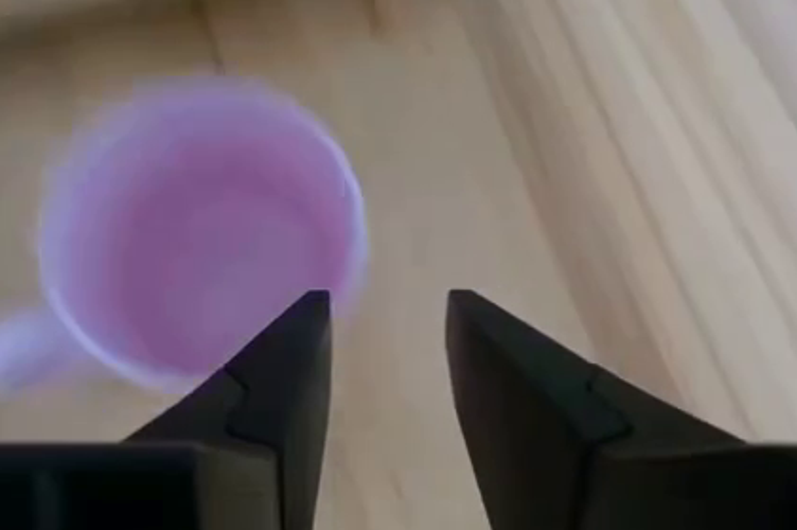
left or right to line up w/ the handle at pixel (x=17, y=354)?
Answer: left
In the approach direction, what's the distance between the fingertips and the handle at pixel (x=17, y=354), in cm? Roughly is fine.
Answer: 4 cm
